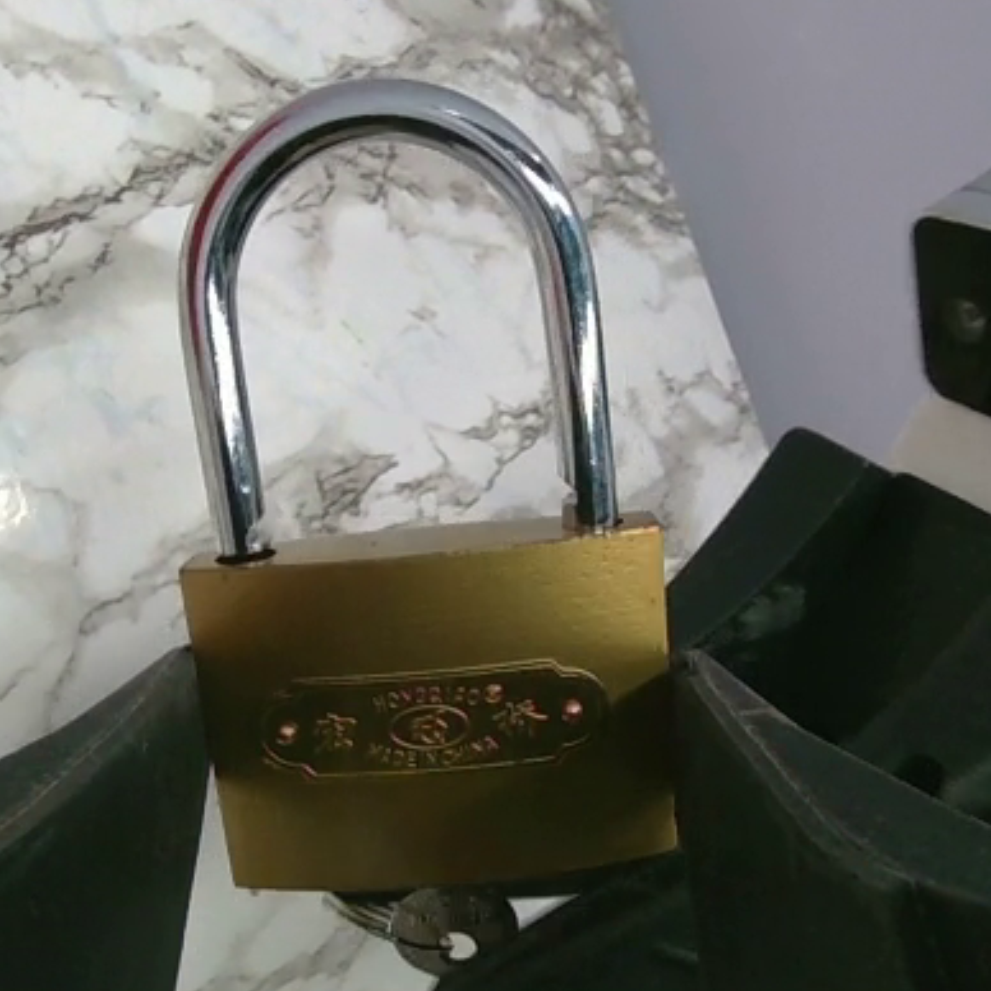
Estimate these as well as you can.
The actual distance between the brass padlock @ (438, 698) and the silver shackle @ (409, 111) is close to 0.077 metres.
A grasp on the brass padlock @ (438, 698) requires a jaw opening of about 0.055 metres.
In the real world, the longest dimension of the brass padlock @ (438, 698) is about 0.109 metres.
